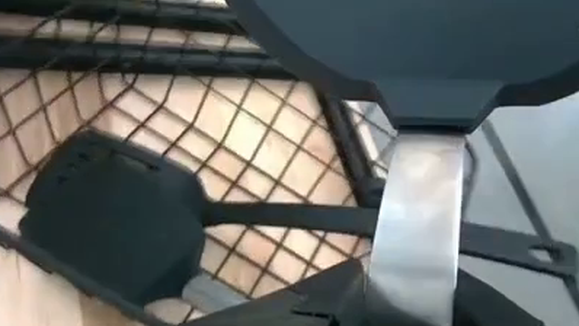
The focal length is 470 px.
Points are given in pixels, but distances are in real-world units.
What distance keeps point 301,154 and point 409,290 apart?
0.348 meters

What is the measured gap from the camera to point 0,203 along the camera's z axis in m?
0.327

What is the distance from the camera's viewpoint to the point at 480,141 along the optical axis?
6.410 ft

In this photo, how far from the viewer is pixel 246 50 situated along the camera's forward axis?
0.463 m

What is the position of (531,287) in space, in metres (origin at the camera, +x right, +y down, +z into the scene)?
(0.881, 0.450, 1.589)

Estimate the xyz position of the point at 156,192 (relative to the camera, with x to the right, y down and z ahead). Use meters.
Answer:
(-0.091, 0.022, 0.344)

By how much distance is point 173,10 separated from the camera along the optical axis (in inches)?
17.79

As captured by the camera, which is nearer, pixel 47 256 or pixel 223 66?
pixel 47 256

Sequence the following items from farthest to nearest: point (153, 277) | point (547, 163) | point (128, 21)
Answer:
point (547, 163)
point (128, 21)
point (153, 277)

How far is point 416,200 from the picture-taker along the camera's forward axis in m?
0.092

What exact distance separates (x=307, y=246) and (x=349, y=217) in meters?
0.114

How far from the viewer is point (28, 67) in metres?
0.387

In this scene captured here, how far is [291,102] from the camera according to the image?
0.460 m

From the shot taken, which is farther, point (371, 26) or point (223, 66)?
point (223, 66)

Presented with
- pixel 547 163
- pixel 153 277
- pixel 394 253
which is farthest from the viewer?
pixel 547 163

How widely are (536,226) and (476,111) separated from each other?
6.400 feet

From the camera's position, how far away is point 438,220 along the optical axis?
0.089 metres

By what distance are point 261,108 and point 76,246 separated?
20.1cm

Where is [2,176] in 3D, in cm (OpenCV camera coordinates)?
(-18.7, 1.0, 33.7)

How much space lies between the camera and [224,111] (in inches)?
16.91

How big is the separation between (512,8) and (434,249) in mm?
51

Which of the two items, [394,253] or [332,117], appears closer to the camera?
[394,253]

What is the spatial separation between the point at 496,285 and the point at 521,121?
0.958 meters
